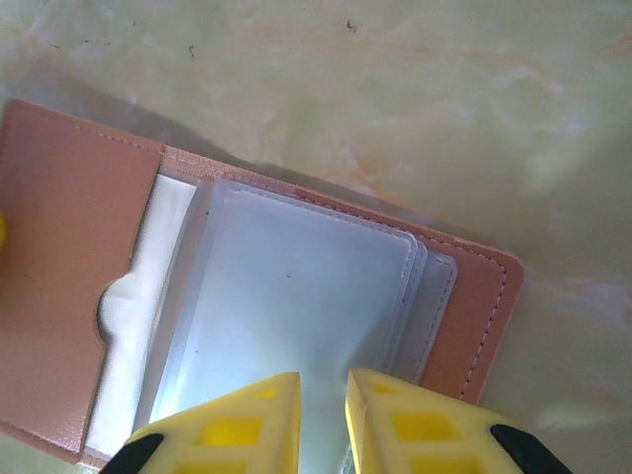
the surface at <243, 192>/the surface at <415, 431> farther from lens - The surface at <243, 192>
